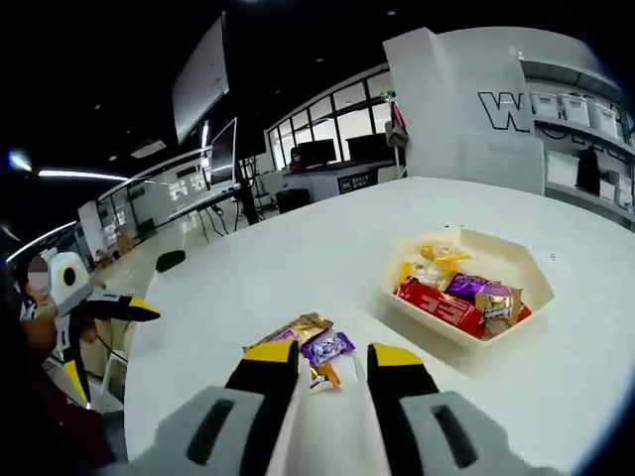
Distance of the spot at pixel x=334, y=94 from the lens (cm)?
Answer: 333.2
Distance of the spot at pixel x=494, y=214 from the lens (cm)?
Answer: 39.3
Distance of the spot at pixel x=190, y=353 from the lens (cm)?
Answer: 18.0
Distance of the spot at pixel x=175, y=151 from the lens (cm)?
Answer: 430.0
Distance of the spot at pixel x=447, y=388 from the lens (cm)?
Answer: 11.4
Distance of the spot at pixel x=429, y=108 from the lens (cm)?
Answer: 175.3
